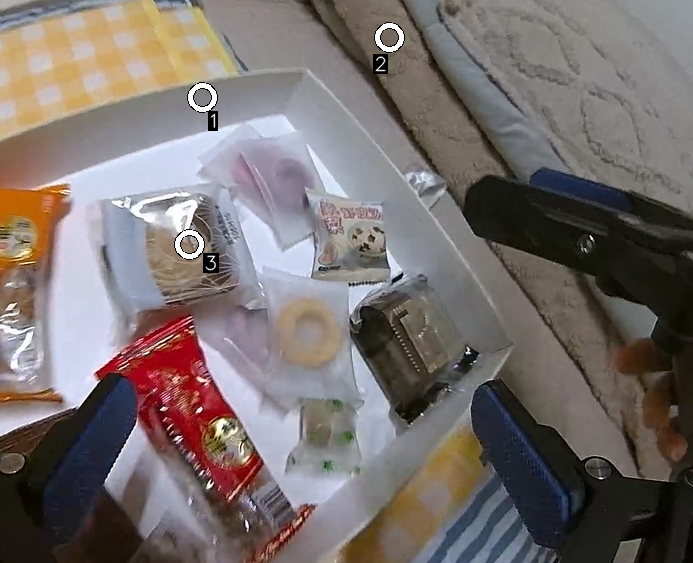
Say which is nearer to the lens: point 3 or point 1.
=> point 3
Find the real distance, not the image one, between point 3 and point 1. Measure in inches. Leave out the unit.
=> 4.1
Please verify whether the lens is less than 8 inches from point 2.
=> no
